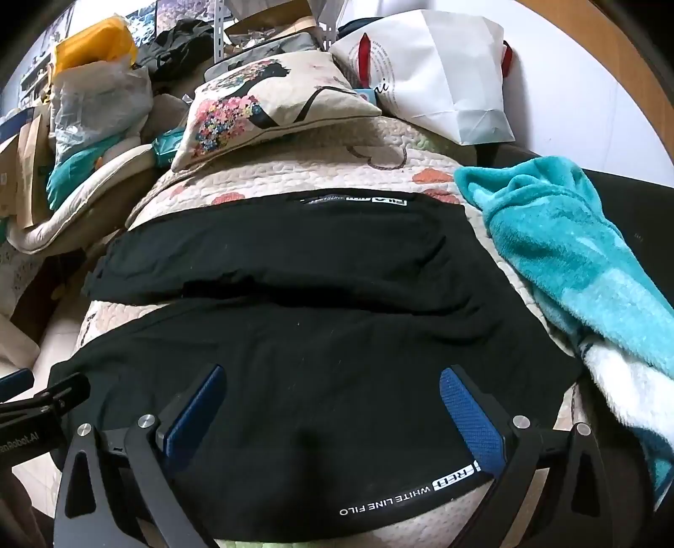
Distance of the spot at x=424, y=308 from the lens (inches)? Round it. 8 inches
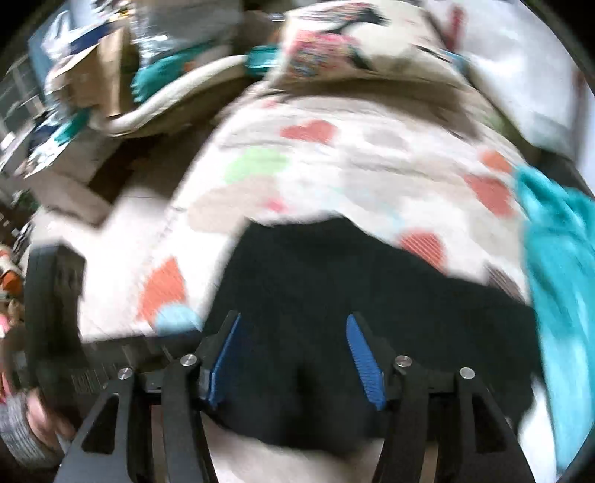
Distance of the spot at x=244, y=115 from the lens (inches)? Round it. 16 inches
